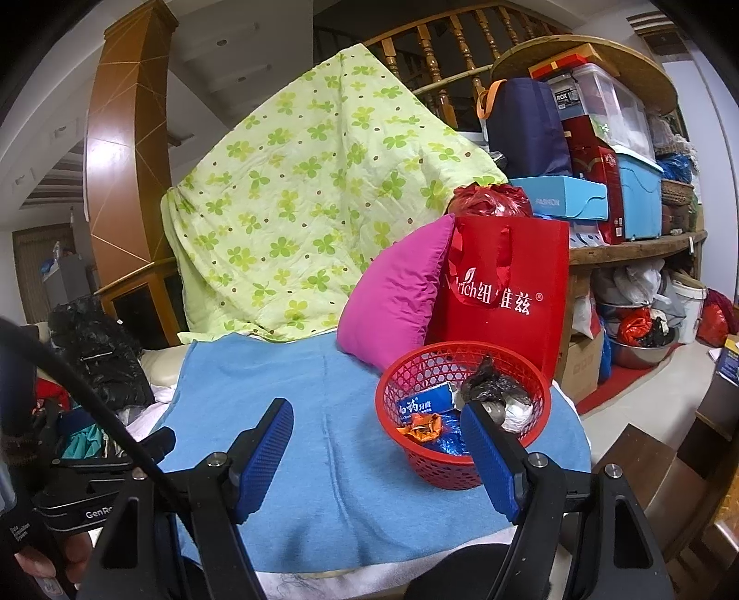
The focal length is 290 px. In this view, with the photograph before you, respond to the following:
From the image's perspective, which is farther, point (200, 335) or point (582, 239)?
point (200, 335)

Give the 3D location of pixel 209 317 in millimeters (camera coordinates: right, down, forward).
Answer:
(-782, -40, 1189)

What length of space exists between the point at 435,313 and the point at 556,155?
2.055 feet

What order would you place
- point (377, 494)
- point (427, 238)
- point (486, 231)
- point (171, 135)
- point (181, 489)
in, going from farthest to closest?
point (171, 135) > point (427, 238) > point (486, 231) > point (377, 494) > point (181, 489)

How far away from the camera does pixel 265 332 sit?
104.5 centimetres

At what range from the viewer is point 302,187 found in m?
1.135

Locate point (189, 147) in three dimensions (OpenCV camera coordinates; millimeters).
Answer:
(-2710, -2612, 2881)

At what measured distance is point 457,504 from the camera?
0.334 meters

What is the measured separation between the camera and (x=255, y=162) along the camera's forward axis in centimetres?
107.4

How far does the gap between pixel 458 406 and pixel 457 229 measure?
0.386m

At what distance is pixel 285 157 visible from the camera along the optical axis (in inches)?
42.82

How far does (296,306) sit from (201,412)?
0.597 meters

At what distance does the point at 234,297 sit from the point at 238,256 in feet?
0.669

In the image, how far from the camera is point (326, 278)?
1183mm

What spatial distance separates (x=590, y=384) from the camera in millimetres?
898

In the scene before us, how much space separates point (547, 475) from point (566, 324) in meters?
0.797

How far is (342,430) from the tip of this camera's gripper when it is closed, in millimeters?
415

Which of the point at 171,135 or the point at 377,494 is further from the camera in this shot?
the point at 171,135

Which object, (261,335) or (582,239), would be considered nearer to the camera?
(582,239)

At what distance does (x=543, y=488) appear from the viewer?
6.3 centimetres

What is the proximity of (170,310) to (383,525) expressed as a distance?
1226mm

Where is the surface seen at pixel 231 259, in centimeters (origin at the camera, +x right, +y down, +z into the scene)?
(-63.7, -29.7, 113.4)

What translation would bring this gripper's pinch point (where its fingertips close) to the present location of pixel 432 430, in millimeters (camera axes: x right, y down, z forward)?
(67, 88, 187)

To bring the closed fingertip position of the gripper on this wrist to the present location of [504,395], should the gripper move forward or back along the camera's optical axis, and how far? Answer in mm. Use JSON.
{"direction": "forward", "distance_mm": 218}

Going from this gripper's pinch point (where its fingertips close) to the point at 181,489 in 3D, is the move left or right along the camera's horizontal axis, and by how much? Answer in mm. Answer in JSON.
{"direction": "left", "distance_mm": 63}

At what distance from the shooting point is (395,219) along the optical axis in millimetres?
920

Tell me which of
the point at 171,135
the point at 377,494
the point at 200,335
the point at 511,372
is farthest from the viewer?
the point at 171,135
